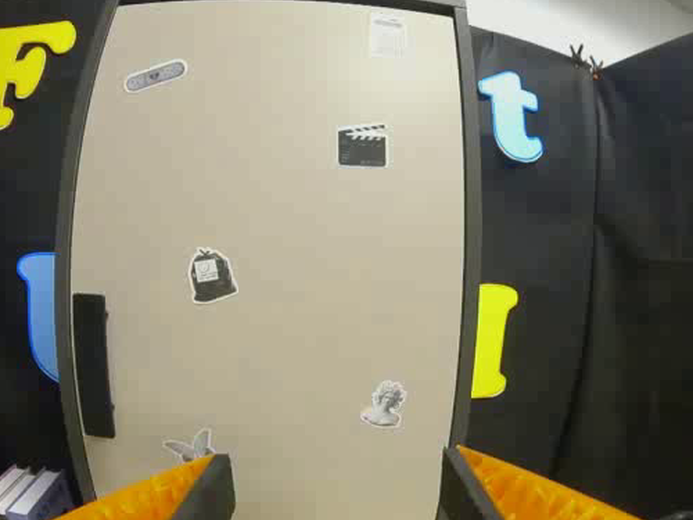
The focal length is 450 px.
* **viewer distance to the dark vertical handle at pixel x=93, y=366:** 377 millimetres
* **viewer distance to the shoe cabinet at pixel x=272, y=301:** 423 millimetres
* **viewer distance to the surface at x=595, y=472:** 934 millimetres
